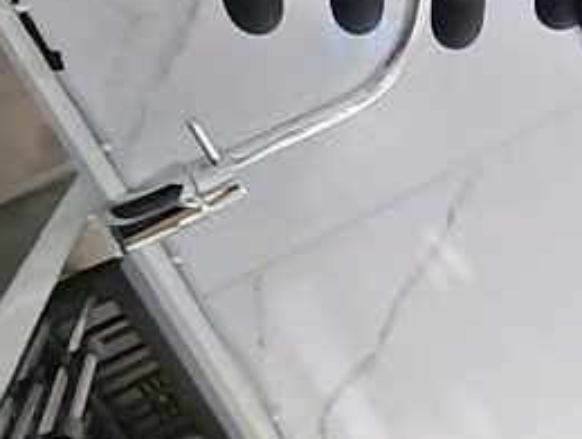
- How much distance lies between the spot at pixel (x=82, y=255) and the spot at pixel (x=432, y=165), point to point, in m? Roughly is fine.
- 0.35 m.
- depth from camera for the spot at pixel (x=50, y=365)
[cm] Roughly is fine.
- 44 cm.
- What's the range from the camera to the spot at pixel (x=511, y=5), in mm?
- 680 mm.
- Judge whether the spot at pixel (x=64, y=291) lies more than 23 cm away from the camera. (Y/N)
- Y.
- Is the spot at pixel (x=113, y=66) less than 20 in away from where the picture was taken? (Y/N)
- N.
